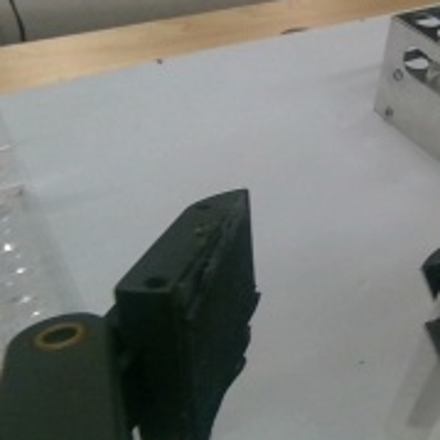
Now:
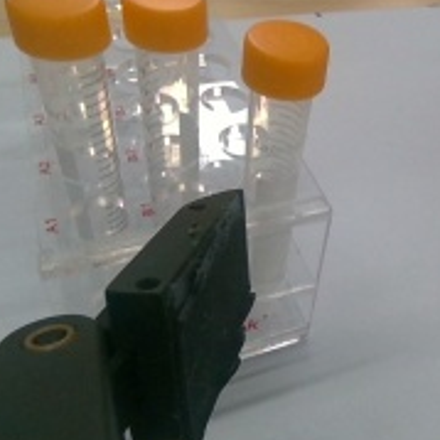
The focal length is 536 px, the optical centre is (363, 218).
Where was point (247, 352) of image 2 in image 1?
out of view
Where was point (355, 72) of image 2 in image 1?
[196, 121]
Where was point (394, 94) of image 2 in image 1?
[237, 141]
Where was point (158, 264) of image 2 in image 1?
on the gripper
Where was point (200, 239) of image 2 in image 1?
on the gripper
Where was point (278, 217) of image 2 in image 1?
hidden
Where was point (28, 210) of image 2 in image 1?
out of view
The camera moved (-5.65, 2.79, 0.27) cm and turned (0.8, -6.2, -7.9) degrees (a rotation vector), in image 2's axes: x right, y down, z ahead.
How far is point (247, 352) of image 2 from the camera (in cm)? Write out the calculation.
In image 1: out of view, so can't triangulate
Depth by eye: about 19.8 cm
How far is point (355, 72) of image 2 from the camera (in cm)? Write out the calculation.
In image 1: (196, 121)
Lens distortion: small
With the camera's turn undone = (196, 121) rotated by (-0.8, 6.2, 7.9) degrees = (272, 114)
Parallax in x = 272 - 355 = -83 px
Pixels from centre = 272 - 363 = -91 px
Depth = (focal length * move right - pixels from centre * move ahead) / parallax = (536 * (-5.65) - (-91) * 0.27) / (-83) = (-3028.4 - (-24.57)) / (-83) = -3003.83 / (-83) = 36.2 cm
